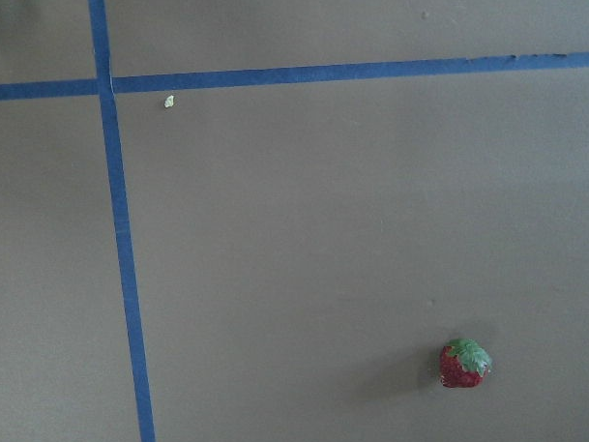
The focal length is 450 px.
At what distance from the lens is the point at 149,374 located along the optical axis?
30.6cm

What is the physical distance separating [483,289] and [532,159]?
0.095 m

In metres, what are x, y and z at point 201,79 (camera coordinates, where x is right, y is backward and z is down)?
(-0.058, -0.284, -0.089)

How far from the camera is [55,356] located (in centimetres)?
29.9

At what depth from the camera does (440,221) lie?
0.309m

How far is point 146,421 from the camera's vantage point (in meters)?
0.310

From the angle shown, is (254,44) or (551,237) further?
(551,237)

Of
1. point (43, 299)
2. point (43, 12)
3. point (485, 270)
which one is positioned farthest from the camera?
point (485, 270)

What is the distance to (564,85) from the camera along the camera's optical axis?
303 mm

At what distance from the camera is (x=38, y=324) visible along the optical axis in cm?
29.5

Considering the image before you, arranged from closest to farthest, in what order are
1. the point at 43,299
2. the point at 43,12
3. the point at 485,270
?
the point at 43,12 → the point at 43,299 → the point at 485,270

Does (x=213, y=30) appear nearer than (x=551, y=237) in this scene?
Yes

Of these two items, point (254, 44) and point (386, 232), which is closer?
point (254, 44)

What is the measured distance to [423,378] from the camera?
12.72 inches

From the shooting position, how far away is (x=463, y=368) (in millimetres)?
296

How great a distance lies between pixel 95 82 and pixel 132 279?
128 mm

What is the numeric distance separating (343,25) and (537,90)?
137 mm

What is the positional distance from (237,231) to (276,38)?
0.126 m

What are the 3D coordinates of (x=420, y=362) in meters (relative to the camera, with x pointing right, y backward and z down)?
(0.090, -0.321, 0.101)

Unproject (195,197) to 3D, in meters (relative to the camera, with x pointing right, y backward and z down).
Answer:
(-0.064, -0.293, -0.015)

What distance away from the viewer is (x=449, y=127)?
11.83 inches

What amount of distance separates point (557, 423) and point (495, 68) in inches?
10.36

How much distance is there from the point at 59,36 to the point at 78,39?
1.2 cm
